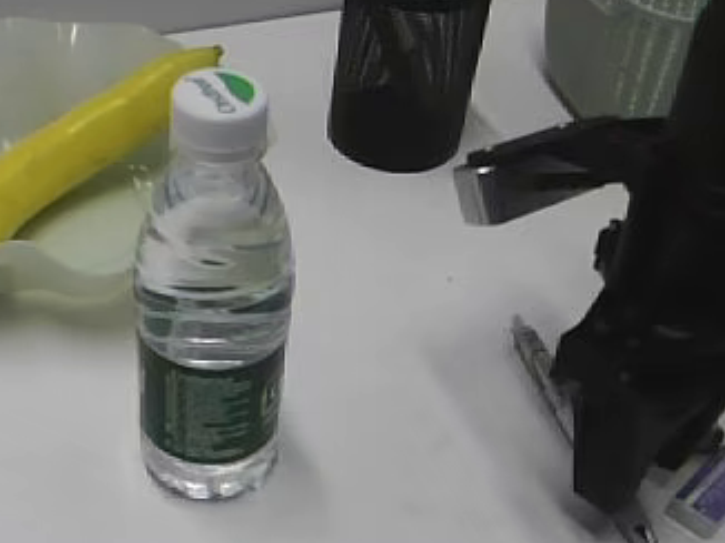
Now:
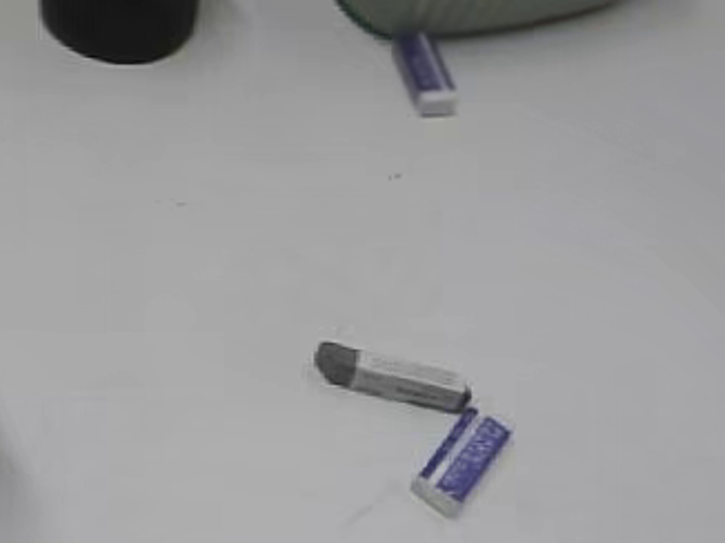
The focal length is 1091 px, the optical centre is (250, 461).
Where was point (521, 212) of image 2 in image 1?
out of view
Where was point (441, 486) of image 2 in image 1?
[696, 507]
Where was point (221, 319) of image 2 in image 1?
[485, 362]
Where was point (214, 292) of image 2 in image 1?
[478, 341]
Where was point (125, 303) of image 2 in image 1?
[401, 345]
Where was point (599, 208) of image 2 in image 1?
out of view
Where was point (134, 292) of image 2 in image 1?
[408, 338]
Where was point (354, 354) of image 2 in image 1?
hidden
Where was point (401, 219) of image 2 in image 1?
hidden
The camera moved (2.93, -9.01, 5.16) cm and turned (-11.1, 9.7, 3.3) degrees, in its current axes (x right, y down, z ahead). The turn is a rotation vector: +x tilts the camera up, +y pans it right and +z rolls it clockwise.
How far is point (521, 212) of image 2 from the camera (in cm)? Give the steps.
Match in image 1: out of view, so can't triangulate
Depth by eye ≈ 51.1 cm
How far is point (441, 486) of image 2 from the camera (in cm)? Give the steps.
Match in image 1: (696, 507)
Lens distortion: small
Corrected for the turn = (696, 507) rotated by (11.1, -9.7, -3.3) degrees = (492, 277)
Shift in y = 277 − 486 = -209 px
Pixels from centre = 277 − 461 = -184 px
Depth = (focal length × move down − pixels from centre × move ahead) ÷ shift = (1091 × (-9.01) − (-184) × 5.16) ÷ (-209) = (-9829.91 − (-949.44)) ÷ (-209) = -8880.47 ÷ (-209) = 42.5 cm
